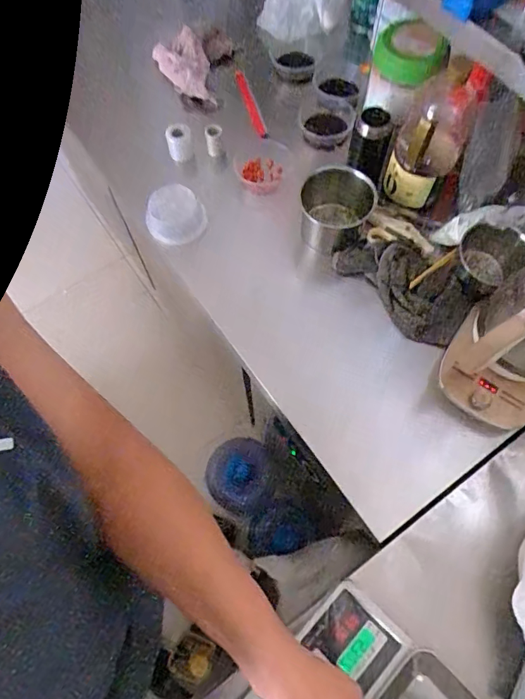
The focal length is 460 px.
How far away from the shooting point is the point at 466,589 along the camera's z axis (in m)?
0.662

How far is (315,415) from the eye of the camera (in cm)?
102.4

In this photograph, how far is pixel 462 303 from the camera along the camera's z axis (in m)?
0.794

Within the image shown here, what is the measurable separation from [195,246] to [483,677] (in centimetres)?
96.2

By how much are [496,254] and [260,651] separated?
2.409 ft

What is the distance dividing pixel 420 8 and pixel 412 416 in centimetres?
73.9

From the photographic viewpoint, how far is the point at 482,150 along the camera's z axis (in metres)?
0.894

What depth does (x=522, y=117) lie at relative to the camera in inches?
30.33

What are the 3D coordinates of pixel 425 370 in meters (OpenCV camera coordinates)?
(0.298, 0.038, 0.851)

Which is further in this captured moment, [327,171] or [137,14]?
[137,14]

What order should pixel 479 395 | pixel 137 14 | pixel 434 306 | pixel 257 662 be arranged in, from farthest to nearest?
pixel 137 14 > pixel 434 306 > pixel 479 395 > pixel 257 662

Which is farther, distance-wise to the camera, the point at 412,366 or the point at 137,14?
the point at 137,14

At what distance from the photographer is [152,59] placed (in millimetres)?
1131

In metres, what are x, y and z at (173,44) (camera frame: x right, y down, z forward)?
(-0.217, -0.745, 1.134)

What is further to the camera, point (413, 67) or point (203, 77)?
point (203, 77)

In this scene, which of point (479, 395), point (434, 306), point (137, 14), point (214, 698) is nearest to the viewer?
point (214, 698)

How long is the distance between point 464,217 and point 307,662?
736mm

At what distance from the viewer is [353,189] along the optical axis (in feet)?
2.849

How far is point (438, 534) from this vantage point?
0.697 metres

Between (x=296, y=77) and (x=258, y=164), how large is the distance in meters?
0.290

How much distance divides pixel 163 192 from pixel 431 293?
1.772 ft

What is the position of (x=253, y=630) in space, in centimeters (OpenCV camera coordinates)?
(-0.7, 24.5, 40.6)

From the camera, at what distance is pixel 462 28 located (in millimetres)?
754
